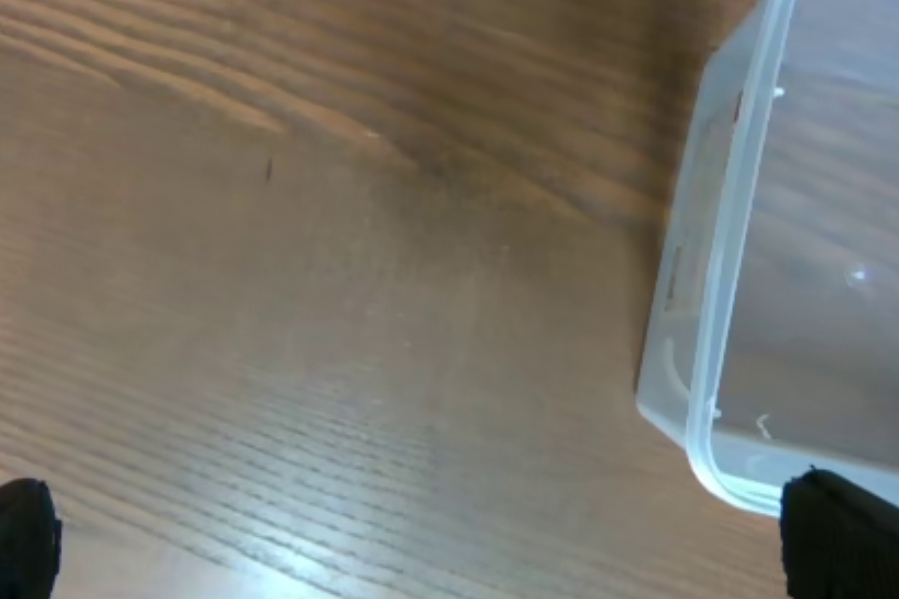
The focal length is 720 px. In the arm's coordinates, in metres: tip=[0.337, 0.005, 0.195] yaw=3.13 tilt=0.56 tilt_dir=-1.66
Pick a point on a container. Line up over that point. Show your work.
Container: at (893, 323)
Where the gripper would land: (416, 388)
Offset right in the picture ≈ 0.207 m
Offset up in the picture ≈ 0.028 m
Picture right, in the arm's axes = (cos(yaw), sin(yaw)) = (cos(3.13), sin(3.13)) = (-1.000, 0.012)
Picture up, in the arm's axes = (-sin(yaw), cos(yaw)) = (-0.012, -1.000)
Move = offset right × picture right + offset up × picture up = 0.207 × (-1.000, 0.012) + 0.028 × (-0.012, -1.000) = (-0.207, -0.026) m
Goal = tip + move = (0.337, 0.005) + (-0.207, -0.026) = (0.130, -0.021) m
Length of the move = √((-0.207)² + (-0.026)²) = 0.209 m
Lined up before moving (within 0.02 m)? 0.209 ≥ 0.02, so no
